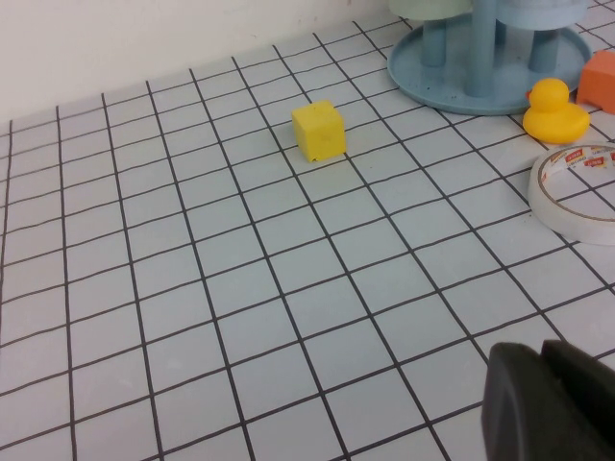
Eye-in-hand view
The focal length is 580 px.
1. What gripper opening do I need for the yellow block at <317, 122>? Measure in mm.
I'd estimate 42 mm.
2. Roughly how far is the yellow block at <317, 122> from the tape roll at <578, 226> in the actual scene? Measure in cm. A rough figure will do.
Around 21 cm.
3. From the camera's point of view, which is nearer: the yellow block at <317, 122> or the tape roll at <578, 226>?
That would be the tape roll.
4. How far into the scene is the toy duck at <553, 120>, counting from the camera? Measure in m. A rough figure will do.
Its depth is about 0.46 m.
